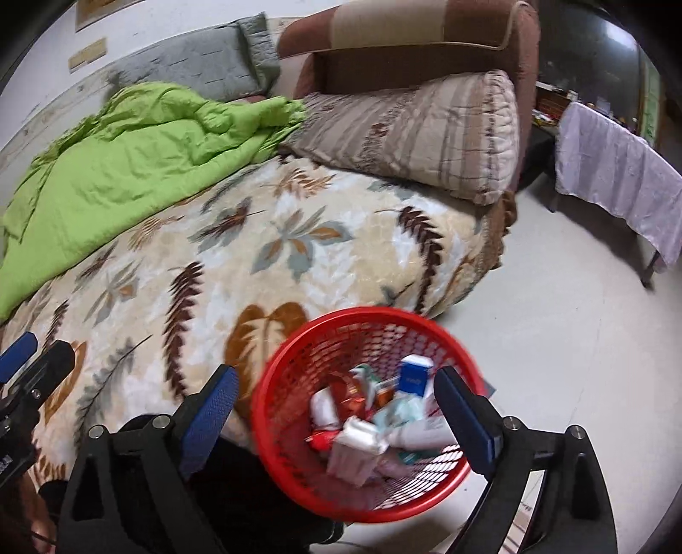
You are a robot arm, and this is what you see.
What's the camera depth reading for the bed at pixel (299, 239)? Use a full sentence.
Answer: The bed at pixel (299, 239) appears at a camera distance of 37.6 centimeters.
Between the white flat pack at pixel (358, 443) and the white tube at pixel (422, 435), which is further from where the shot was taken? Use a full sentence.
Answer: Between the white tube at pixel (422, 435) and the white flat pack at pixel (358, 443), the one lying at greater depth is the white flat pack.
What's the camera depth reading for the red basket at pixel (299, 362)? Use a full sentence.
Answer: The depth of the red basket at pixel (299, 362) is 26.8 centimeters.
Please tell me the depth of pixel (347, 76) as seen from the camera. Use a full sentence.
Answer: Pixel (347, 76) is at a depth of 65.2 centimeters.
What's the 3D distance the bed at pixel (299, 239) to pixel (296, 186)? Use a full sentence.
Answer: As the crow flies, the bed at pixel (299, 239) to pixel (296, 186) is 17.4 centimeters.
